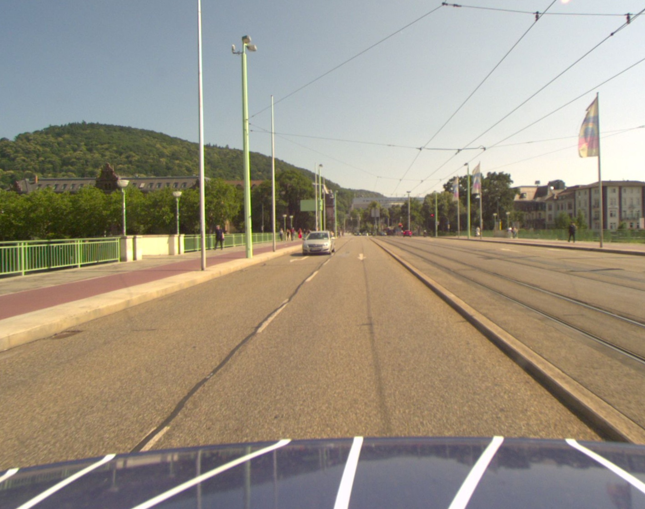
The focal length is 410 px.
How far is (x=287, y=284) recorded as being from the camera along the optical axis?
1297 cm

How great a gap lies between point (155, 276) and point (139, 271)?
231 centimetres

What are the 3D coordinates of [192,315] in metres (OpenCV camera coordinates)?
(-2.61, 1.21, 8.80)

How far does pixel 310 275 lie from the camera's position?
15.1m

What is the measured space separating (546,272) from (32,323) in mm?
13238

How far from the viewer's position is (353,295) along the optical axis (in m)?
10.2

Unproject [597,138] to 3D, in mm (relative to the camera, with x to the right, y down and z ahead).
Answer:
(17500, -7338, 24364)

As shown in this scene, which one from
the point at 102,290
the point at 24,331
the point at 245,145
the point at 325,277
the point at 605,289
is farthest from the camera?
the point at 245,145

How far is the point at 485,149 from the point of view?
1933 centimetres

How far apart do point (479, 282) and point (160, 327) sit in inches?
314

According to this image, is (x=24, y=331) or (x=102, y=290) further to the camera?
(x=102, y=290)

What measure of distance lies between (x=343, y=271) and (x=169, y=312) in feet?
25.5

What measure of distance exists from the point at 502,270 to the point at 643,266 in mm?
6738

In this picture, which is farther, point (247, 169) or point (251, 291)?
point (247, 169)

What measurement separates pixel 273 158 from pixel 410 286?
17518mm

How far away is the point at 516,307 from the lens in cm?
780

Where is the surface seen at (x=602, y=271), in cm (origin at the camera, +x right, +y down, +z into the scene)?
(912, 57, 1269)

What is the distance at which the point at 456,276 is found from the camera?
41.9ft

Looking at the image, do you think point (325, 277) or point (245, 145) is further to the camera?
point (245, 145)

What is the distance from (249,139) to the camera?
2037 cm

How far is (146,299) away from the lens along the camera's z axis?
988 centimetres

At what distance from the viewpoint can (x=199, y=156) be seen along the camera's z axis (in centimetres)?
1446

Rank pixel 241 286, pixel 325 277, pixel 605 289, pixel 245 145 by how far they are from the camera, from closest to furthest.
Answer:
pixel 605 289
pixel 241 286
pixel 325 277
pixel 245 145
